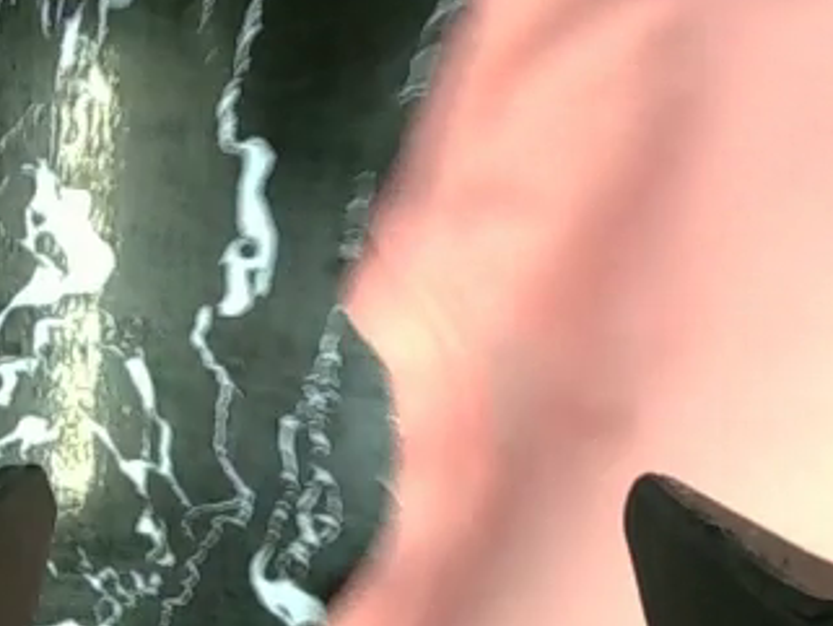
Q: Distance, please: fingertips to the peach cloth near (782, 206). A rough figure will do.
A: 7 inches
